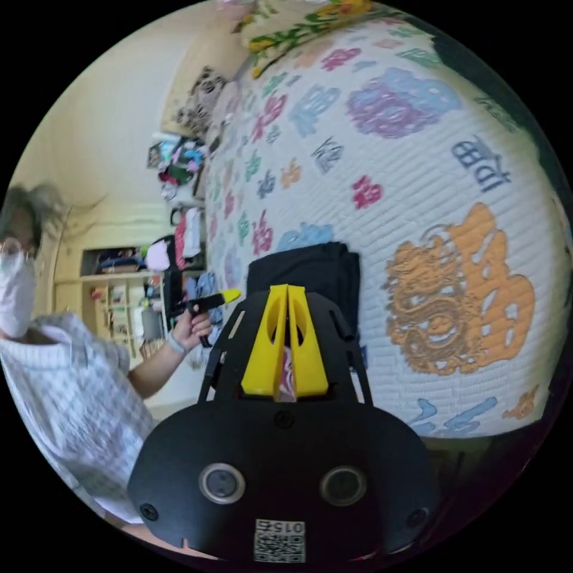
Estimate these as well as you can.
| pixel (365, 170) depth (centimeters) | 19.6 |
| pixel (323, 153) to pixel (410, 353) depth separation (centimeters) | 7.4 |
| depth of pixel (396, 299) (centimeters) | 18.9 |
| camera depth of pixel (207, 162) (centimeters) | 119.6 |
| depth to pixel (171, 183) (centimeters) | 153.5 |
